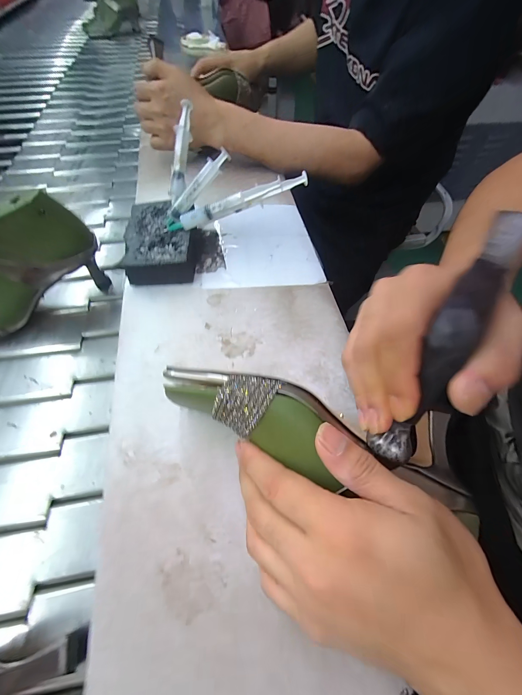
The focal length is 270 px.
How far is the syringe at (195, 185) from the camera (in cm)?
32.9
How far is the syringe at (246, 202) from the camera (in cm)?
32.5
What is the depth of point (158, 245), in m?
0.33
